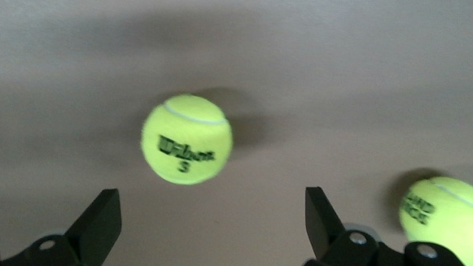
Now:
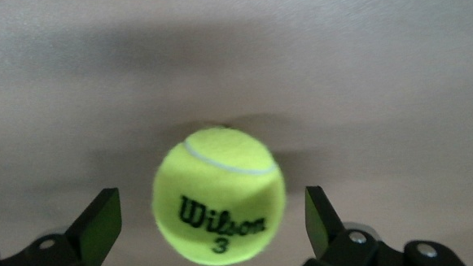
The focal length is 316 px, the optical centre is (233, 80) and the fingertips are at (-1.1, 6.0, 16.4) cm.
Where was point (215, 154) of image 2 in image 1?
[182, 110]
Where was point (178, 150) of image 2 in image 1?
[159, 108]
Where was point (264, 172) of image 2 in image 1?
[215, 123]
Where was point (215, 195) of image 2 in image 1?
[181, 135]
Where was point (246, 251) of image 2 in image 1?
[202, 173]
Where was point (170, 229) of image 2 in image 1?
[152, 157]
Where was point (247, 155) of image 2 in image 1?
[204, 112]
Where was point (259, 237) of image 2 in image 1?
[210, 164]
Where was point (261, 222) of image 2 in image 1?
[211, 154]
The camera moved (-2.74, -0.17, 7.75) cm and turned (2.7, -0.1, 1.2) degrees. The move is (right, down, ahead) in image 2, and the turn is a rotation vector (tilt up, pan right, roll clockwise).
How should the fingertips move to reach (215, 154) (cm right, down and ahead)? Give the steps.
Match in image 1: (182, 110)
Lens distortion: small
Without the rotation = (182, 110) rotated by (-2.7, 0.1, -1.2) degrees = (183, 126)
Parallax in x = 183 − 215 = -32 px
Pixels from centre = 183 − 233 = -50 px
Depth = (focal length × move right − pixels from centre × move ahead) / parallax = (316 × (-2.74) − (-50) × 7.75) / (-32) = (-865.84 − (-387.5)) / (-32) = -478.34 / (-32) = 14.9 cm
Right of the camera = (x − centre x) × depth / focal length = (215 − 233) × 14.9 / 316 = -0.8 cm
Down from the camera = (y − centre y) × depth / focal length = (154 − 80) × 14.9 / 316 = 3.5 cm
Offset = (right, down, depth) − fingertips = (-0.8, 3.5, 14.9) − (-1.1, 6.0, 16.4) = (0.3, -2.5, -1.5) cm
Between the fingers? no
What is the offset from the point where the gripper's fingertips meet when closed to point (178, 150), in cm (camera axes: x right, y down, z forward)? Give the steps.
Match in image 1: (159, 108)
Lens distortion: small
Without the rotation = (159, 108) rotated by (-2.7, 0.1, -1.2) degrees = (160, 125)
Parallax in y = 125 − 150 = -25 px
Pixels from centre = 125 − 80 = 45 px
Depth = (focal length × move down − pixels from centre × move ahead) / parallax = (316 × (-0.17) − 45 × 7.75) / (-25) = (-53.72 − 348.75) / (-25) = -402.47 / (-25) = 16.1 cm
Right of the camera = (x − centre x) × depth / focal length = (178 − 233) × 16.1 / 316 = -2.8 cm
Down from the camera = (y − centre y) × depth / focal length = (150 − 80) × 16.1 / 316 = 3.6 cm
Offset = (right, down, depth) − fingertips = (-2.8, 3.6, 16.1) − (-1.1, 6.0, 16.4) = (-1.7, -2.4, -0.3) cm
Between the fingers? no
